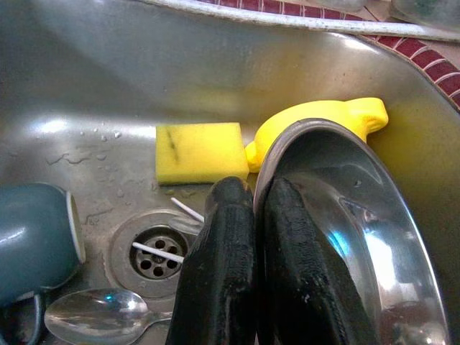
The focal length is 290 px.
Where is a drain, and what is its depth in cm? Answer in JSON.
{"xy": [153, 258], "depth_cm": 24.1}
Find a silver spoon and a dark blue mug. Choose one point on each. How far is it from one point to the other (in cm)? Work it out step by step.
Silver spoon: pixel (97, 316), depth ≈ 19.1 cm
Dark blue mug: pixel (33, 241), depth ≈ 16.3 cm
Gap in the image plane ≈ 6.1 cm
Depth gap = 19.1 − 16.3 = 2.8 cm
Total distance = √(gap in the image plane² + depth gap²) = √(6.1² + 2.8²) = 6.7 cm
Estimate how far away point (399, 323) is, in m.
0.158
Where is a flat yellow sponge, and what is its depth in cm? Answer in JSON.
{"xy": [199, 152], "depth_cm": 28.3}
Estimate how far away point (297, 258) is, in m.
0.062
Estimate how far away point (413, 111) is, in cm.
22.3
